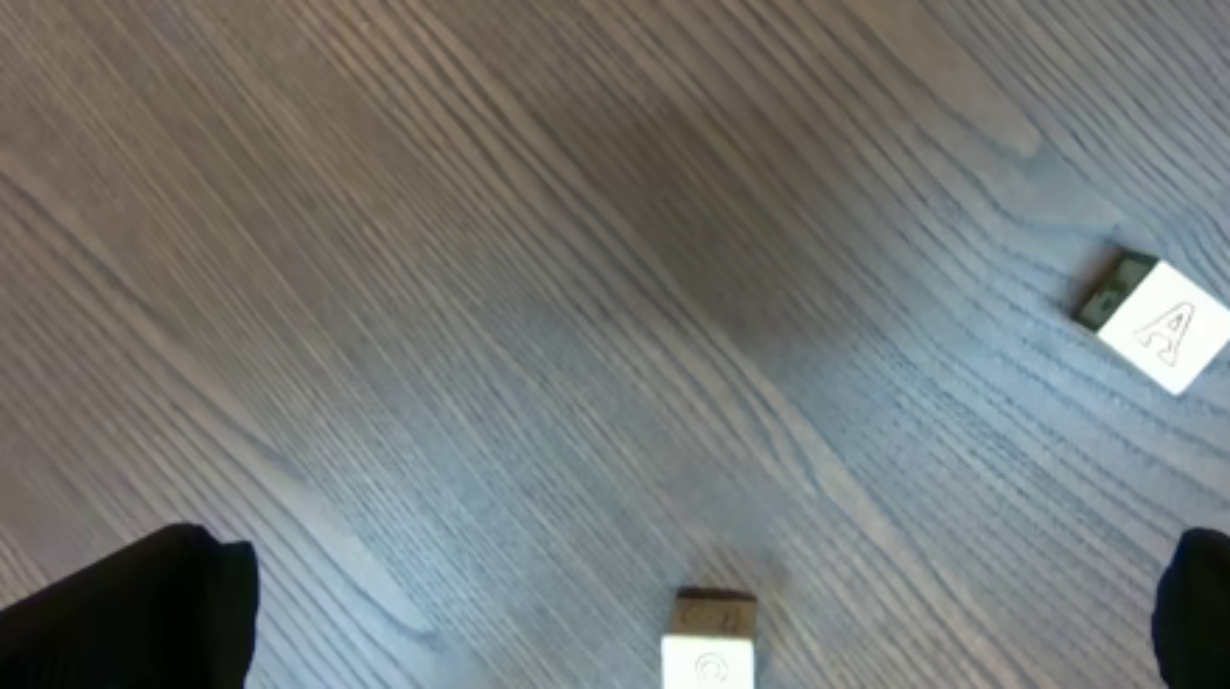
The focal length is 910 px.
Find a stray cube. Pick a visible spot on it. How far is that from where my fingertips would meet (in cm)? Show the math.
Where the fingertips would meet: pixel (661, 581), depth ≈ 9.5 cm
Stray cube: pixel (707, 645), depth ≈ 30.1 cm
Ahead = object depth - fingertip depth = 30.1 - 9.5 = 20.6 cm
Right of the fingertips ≈ 1.3 cm
Down from the fingertips ≈ 9.4 cm
Distance = sqrt(ahead^2 + right^2 + down^2) = sqrt(20.6^2 + 1.3^2 + 9.4^2) = 22.7 cm
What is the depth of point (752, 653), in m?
0.300
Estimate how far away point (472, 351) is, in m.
0.334
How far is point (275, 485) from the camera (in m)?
0.352
